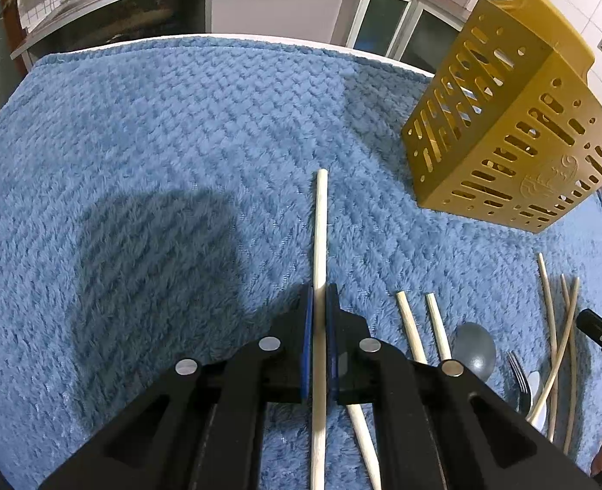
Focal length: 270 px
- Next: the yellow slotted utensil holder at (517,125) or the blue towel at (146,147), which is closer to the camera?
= yellow slotted utensil holder
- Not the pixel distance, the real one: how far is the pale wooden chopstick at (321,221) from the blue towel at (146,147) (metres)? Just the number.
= 0.120
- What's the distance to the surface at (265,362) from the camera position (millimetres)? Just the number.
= 72
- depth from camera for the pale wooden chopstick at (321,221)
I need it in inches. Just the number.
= 5.4
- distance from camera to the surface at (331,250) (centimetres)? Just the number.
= 13.5
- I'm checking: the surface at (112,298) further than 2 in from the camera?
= Yes.
